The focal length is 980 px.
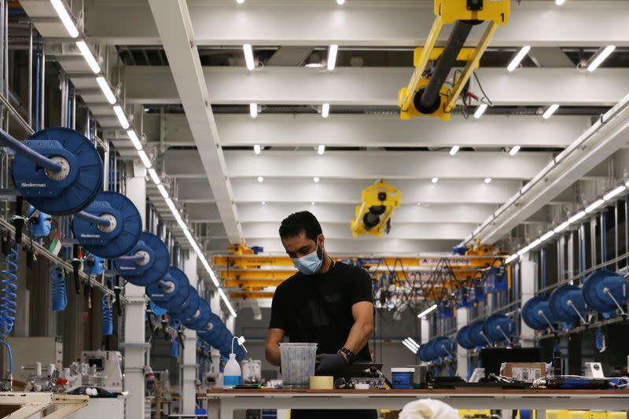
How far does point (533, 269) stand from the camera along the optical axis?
70.0 feet

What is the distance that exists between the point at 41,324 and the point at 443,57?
1181 cm

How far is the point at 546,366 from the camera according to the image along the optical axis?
7.64 meters

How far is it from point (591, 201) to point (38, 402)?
12.1 m

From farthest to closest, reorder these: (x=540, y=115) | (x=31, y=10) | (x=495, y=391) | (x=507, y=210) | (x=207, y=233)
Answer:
(x=207, y=233), (x=507, y=210), (x=540, y=115), (x=31, y=10), (x=495, y=391)

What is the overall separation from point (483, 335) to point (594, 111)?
32.7 ft

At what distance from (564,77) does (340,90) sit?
2.84 m

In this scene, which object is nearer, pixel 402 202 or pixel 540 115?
pixel 540 115

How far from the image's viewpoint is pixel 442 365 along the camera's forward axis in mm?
32938

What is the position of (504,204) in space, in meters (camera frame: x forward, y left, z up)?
(17.75, -3.43, 0.09)

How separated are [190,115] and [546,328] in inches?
422

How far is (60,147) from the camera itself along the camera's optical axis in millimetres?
7648

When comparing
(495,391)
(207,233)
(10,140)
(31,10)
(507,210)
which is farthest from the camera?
(207,233)

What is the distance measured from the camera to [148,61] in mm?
13531

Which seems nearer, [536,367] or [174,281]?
[536,367]

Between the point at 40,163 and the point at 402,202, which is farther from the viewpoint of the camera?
the point at 402,202

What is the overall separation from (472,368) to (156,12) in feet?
69.2

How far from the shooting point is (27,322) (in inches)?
704

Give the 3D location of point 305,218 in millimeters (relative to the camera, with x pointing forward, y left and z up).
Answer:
(5027, 46, -48)

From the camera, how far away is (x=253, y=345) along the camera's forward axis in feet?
145

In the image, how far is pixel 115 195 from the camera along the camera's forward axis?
10312mm

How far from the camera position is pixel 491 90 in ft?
40.4

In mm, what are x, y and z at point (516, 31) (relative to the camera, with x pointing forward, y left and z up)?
(10219, -2096, 1855)
